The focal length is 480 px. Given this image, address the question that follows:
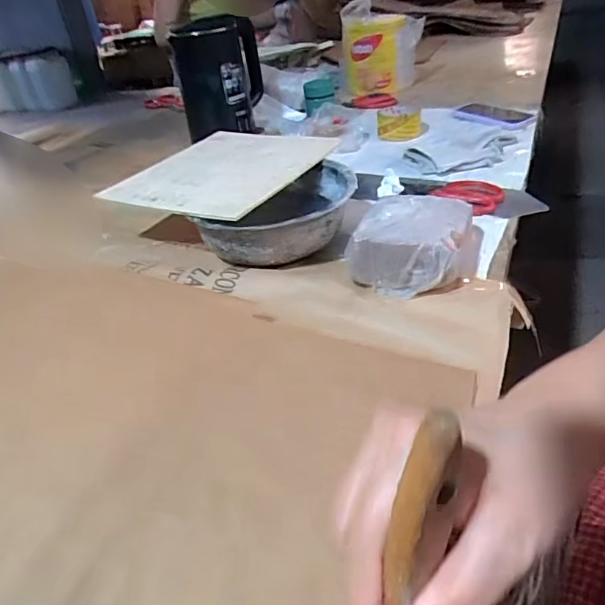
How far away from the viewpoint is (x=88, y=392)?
16.06 inches

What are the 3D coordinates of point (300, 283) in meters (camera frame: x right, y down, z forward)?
(-0.002, -0.021, 0.547)

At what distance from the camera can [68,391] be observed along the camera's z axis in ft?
1.344

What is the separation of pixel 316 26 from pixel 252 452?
2.642 meters

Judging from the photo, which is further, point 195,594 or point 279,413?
point 279,413

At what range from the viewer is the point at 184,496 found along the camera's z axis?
0.334m

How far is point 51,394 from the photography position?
1.338ft

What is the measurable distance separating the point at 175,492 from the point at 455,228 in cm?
37.2

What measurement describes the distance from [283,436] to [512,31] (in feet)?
6.520

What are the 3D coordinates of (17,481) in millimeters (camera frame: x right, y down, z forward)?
(-200, 126, 338)

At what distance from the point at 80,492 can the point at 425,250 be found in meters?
0.366

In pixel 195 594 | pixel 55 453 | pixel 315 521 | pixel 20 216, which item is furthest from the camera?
pixel 20 216

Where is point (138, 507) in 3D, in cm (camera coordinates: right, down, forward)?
(-11.1, 13.9, 32.7)

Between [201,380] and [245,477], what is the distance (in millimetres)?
100

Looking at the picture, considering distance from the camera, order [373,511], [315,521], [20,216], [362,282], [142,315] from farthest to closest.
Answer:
[20,216], [362,282], [142,315], [315,521], [373,511]

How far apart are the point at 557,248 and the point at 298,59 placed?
45.18 inches

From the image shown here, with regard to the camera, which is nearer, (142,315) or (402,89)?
(142,315)

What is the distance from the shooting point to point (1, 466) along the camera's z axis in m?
0.348

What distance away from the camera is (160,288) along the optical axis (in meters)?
0.497

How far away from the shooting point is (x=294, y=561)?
297mm

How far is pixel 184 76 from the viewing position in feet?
3.489

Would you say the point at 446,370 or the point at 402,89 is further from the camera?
the point at 402,89

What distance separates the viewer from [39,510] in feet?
1.057
